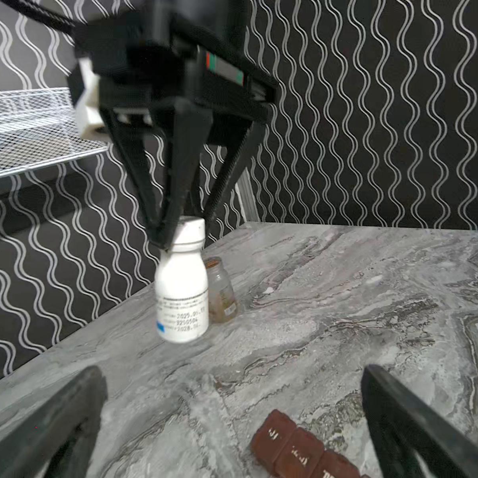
side offset the white bottle (millimetres) ... left: 30
the white bottle range from camera (millimetres) ... 161
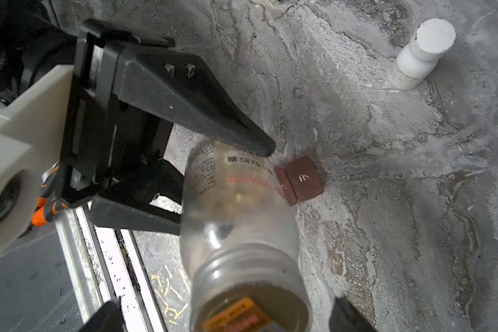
side offset the bottle at pixel 238,233 (millimetres) ... right: 5
the bottle at pixel 238,233 range from camera (millimetres) ... 101
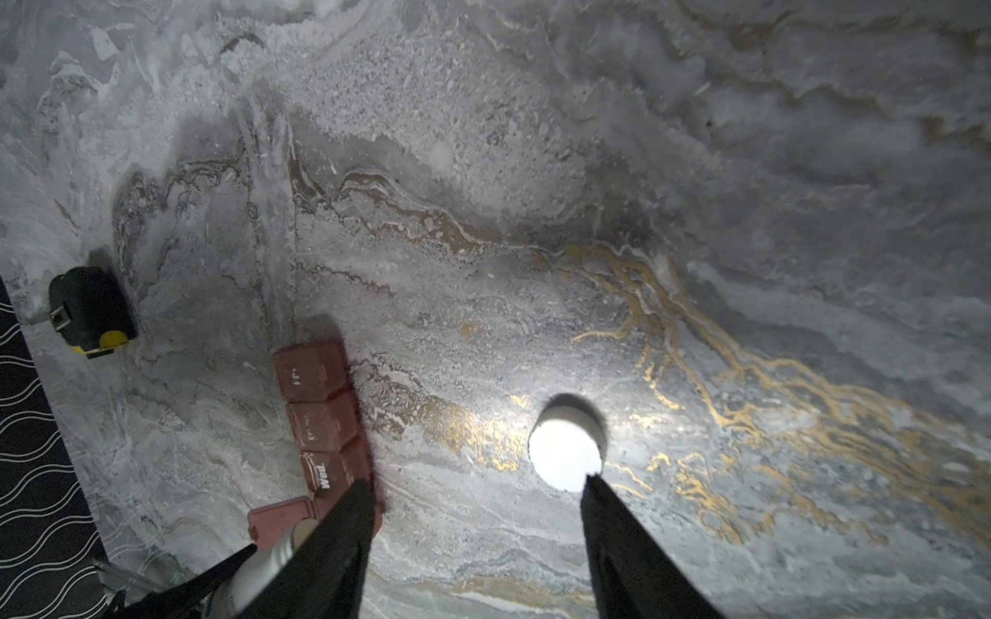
side offset the small white bottle at pixel 235,594 (millimetres) ... left: 126
the small white bottle at pixel 235,594 range from camera (millimetres) ... 182
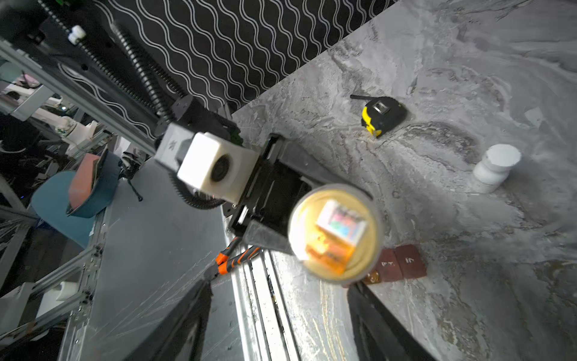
side offset the small white bottle (millimetres) ... right: 278
the small white bottle range from camera (millimetres) ... 248
